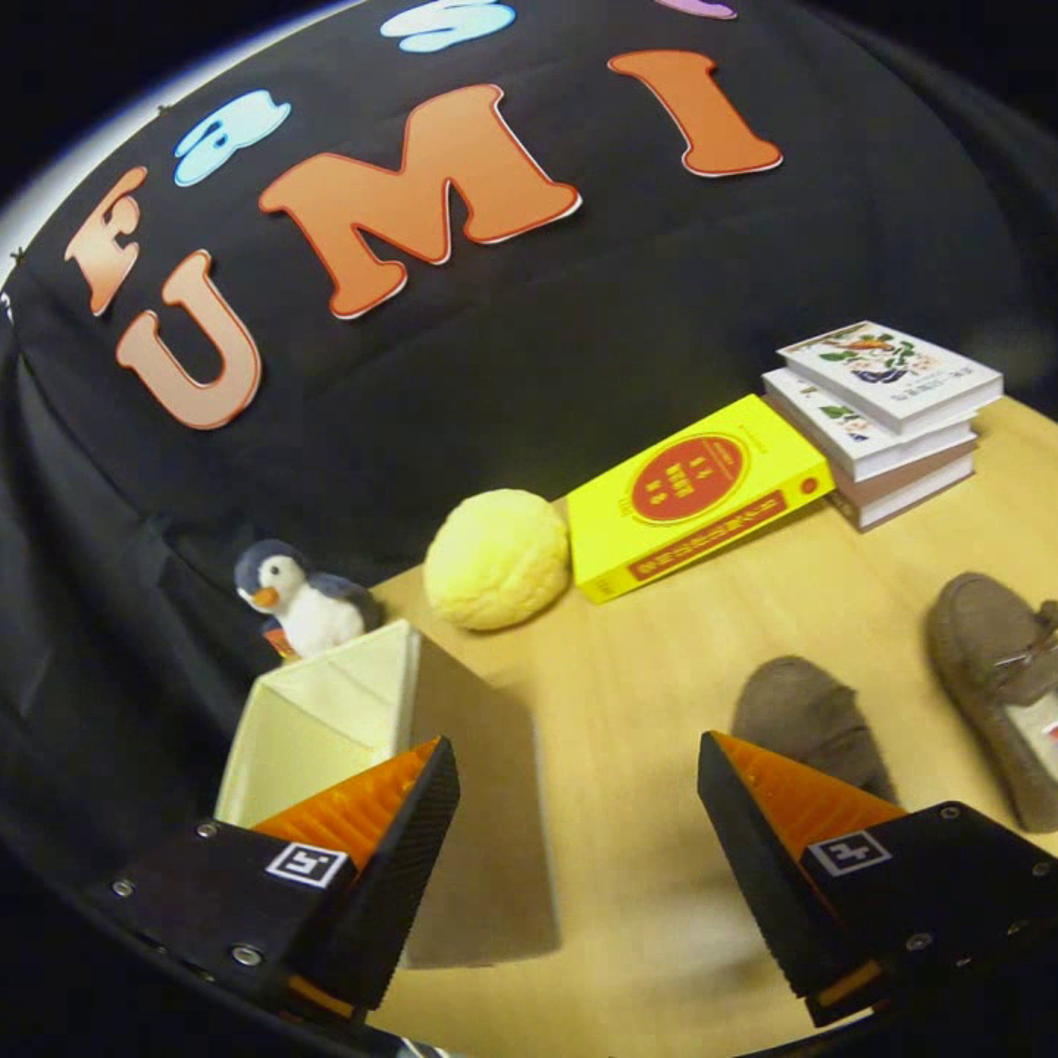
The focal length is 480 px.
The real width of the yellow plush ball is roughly 14 centimetres.
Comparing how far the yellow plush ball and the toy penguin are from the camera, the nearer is the yellow plush ball.
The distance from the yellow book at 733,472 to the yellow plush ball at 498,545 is 24 centimetres.
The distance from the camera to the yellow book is 44 centimetres.
